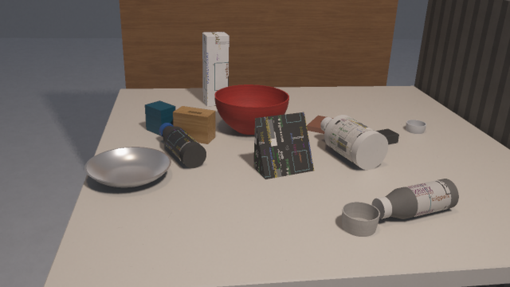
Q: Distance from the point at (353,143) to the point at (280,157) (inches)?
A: 5.1
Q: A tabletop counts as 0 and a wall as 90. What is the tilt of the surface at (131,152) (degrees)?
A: 46
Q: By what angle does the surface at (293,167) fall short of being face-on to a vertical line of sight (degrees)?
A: 62
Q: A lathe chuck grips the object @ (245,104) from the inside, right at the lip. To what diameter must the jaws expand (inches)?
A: 5.8
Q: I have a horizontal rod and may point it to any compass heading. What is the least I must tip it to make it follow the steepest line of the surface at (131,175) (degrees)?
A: 0
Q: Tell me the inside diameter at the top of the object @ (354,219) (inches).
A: 1.9
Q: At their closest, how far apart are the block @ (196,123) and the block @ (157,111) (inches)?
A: 0.5
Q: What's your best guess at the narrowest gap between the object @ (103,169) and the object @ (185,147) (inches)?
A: 0.8
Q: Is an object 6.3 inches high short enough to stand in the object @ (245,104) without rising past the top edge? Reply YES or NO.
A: NO
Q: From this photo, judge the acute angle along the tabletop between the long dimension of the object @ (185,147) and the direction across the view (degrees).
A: 60
